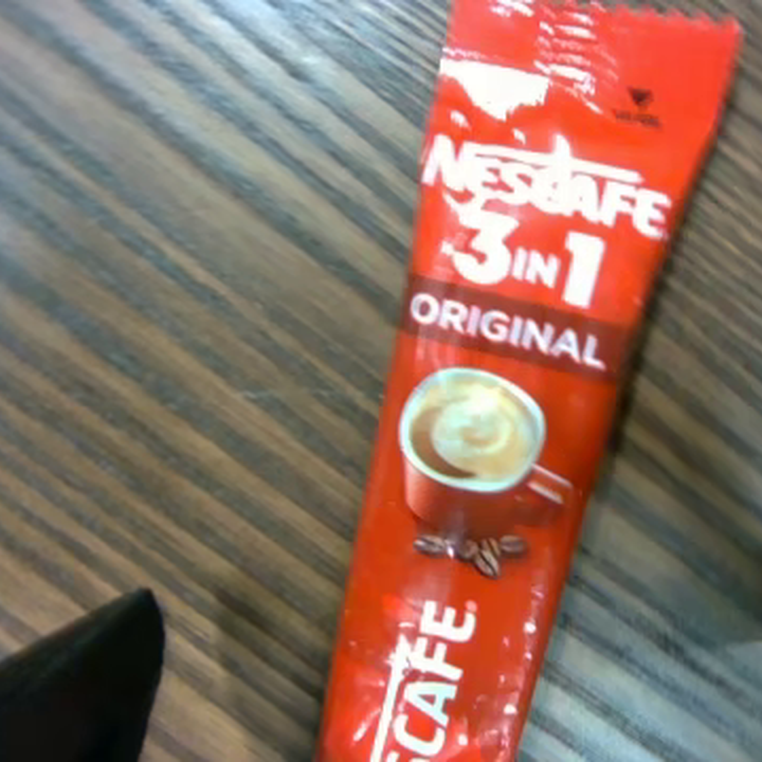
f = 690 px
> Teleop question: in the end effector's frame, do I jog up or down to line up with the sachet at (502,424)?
Up.
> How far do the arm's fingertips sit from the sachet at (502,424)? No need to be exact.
Around 3 cm.
